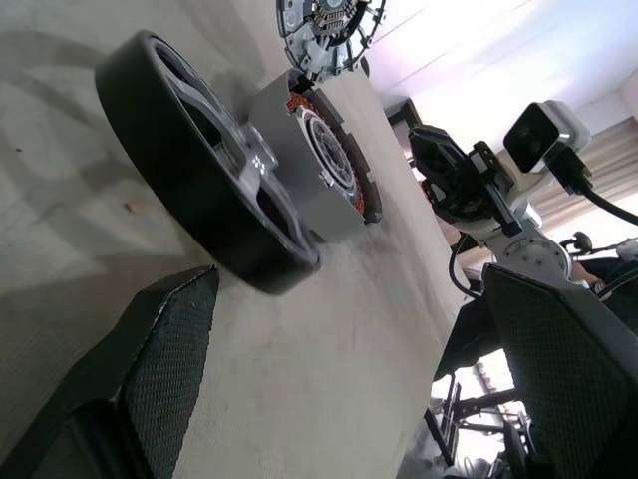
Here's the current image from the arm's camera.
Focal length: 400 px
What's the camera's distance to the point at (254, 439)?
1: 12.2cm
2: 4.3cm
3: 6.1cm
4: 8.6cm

1: 12.2cm

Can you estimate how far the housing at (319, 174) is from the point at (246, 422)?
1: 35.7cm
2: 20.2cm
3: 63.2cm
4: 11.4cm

4: 11.4cm

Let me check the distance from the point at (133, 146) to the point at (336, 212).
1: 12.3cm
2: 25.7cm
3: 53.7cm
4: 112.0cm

1: 12.3cm

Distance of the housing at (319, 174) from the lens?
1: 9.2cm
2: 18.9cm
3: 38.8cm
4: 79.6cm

2: 18.9cm

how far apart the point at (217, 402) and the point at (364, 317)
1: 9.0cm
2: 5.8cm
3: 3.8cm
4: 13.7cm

4: 13.7cm

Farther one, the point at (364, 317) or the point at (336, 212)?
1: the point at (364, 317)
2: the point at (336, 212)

1: the point at (364, 317)

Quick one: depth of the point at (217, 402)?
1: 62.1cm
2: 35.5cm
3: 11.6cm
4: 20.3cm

3: 11.6cm

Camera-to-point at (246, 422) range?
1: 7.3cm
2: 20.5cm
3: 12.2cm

3: 12.2cm

